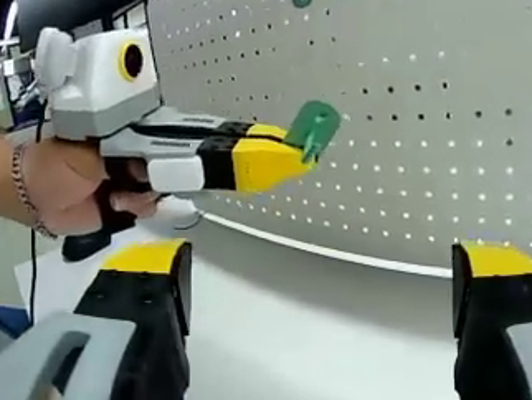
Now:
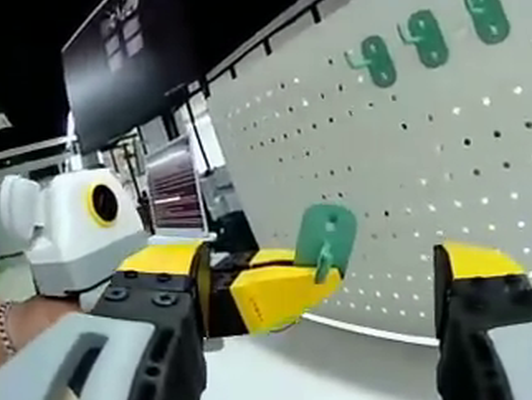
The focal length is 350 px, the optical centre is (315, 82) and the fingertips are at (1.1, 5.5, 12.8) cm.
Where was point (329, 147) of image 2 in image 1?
[247, 56]
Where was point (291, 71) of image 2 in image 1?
out of view
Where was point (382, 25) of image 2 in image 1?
out of view
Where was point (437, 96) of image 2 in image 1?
[342, 23]
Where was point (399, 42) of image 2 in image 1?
out of view
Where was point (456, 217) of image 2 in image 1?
[359, 150]
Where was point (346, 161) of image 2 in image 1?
[259, 68]
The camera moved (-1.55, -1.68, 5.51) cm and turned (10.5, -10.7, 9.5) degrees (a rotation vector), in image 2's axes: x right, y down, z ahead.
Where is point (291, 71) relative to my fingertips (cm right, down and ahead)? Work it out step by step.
Match in image 1: out of view, so can't triangulate
Depth by eye ≈ 37.2 cm
Right of the camera = (x - centre x) * depth / focal length = (291 - 315) * 37.2 / 350 = -2.6 cm
Down from the camera = (y - centre y) * depth / focal length = (71 - 82) * 37.2 / 350 = -1.2 cm
From the fingertips = (right, down, depth) - fingertips = (-2.6, -1.2, 37.2) - (1.1, 5.5, 12.8) = (-3.7, -6.7, 24.4) cm
Is that point where the fingertips would close? no
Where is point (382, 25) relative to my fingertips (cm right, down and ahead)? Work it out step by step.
Match in image 1: out of view, so can't triangulate
Depth by eye ≈ 28.5 cm
Right of the camera ≈ 5.6 cm
Down from the camera ≈ -4.7 cm
From the fingertips = (right, down, depth) - fingertips = (5.6, -4.7, 28.5) - (1.1, 5.5, 12.8) = (4.5, -10.2, 15.7) cm
Is that point where the fingertips would close? no
